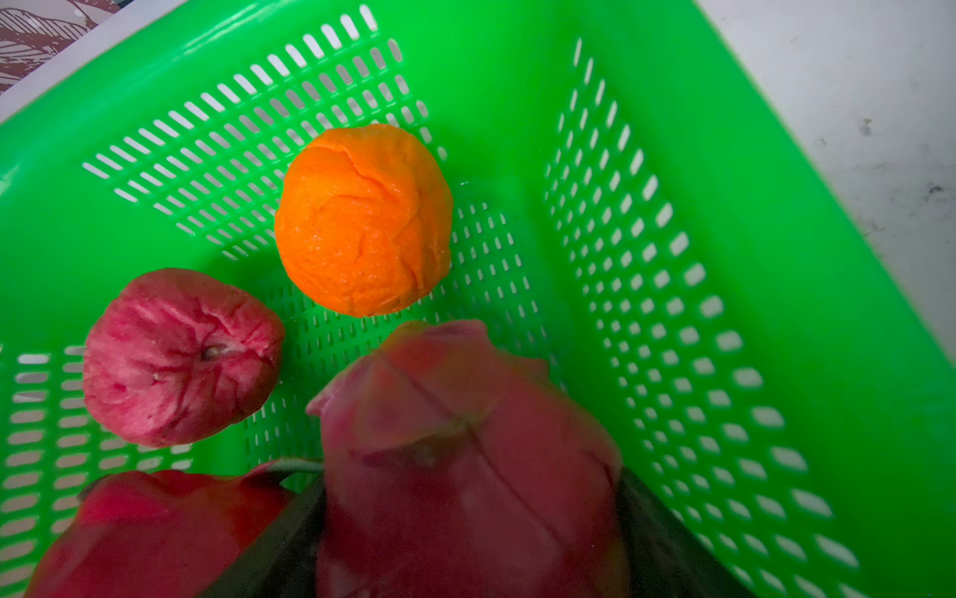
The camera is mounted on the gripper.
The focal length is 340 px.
The camera depth at the orange ball is 11 centimeters.
The real width of the orange ball is roughly 6 centimeters.
